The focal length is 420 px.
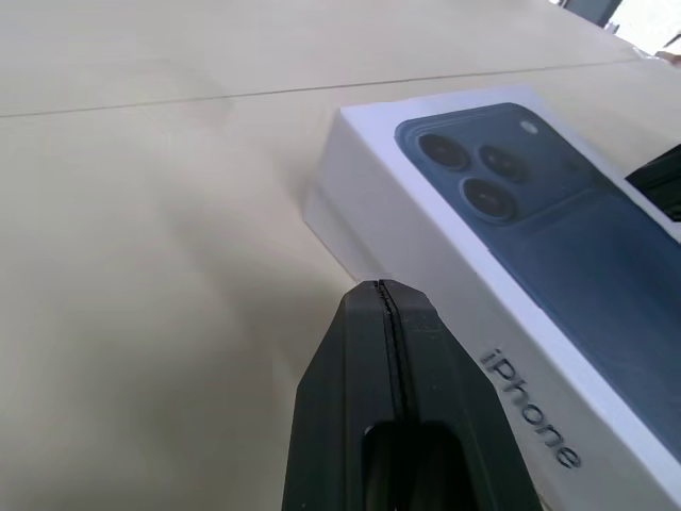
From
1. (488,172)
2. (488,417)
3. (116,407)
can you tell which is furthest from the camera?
(488,172)

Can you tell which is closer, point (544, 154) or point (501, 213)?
point (501, 213)

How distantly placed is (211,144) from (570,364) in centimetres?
13.4

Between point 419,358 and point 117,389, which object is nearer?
point 419,358

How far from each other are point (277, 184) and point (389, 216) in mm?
56

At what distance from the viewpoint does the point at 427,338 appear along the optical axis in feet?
0.236

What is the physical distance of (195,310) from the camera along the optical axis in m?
0.110

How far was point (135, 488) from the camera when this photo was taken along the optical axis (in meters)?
0.081

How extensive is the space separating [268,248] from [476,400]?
0.084 metres

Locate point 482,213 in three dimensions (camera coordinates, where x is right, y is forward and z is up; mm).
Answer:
(35, 104, 11)

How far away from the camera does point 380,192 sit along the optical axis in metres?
0.109

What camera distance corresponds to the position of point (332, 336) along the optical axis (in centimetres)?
7.5

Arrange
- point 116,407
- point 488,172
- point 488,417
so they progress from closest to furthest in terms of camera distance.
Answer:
point 488,417
point 116,407
point 488,172

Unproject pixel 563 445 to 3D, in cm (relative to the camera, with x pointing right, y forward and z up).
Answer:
(4.7, 8.8, -3.9)

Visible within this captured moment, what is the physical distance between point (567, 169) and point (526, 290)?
63 millimetres

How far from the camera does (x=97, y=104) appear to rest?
15.2 centimetres

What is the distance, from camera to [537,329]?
0.086m

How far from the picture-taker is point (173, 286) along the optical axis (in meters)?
0.112

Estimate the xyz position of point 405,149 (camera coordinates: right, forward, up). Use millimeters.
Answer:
(17, 111, 29)

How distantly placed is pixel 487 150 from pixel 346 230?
4.8cm

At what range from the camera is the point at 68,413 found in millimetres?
86

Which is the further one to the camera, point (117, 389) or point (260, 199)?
point (260, 199)

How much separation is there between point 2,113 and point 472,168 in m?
0.151
